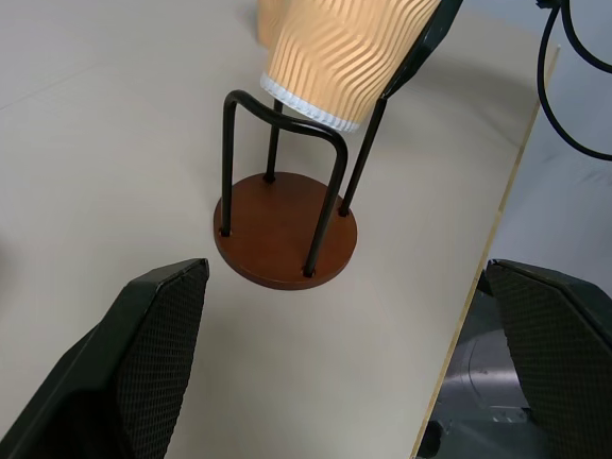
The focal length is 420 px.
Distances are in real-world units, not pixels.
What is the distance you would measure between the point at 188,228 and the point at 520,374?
0.242m

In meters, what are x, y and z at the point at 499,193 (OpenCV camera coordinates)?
(0.173, -0.032, 0.375)

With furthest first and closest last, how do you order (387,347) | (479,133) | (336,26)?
(479,133), (387,347), (336,26)

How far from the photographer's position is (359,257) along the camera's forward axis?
0.305 metres

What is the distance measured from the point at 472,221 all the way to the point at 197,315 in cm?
30.1

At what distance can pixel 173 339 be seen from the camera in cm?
8.0

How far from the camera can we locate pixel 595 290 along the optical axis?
76mm

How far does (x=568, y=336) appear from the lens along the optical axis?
7.2 centimetres

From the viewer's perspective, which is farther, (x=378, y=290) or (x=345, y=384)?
(x=378, y=290)

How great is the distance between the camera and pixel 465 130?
0.426 metres

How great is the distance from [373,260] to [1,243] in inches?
9.68

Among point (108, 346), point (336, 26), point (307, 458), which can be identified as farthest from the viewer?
point (307, 458)

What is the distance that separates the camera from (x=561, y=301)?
75mm

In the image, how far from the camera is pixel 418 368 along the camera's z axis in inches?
10.17

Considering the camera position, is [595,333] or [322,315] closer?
[595,333]

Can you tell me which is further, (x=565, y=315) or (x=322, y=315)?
(x=322, y=315)

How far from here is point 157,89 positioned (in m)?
0.385

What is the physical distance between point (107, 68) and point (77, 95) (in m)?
0.049

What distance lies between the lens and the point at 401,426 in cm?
23.5

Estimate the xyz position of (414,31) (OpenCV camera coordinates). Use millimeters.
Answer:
(49, -89, 190)

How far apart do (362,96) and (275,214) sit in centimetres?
12.7

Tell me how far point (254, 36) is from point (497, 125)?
28.5cm

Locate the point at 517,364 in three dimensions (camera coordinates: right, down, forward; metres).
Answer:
(0.046, 0.029, 0.089)
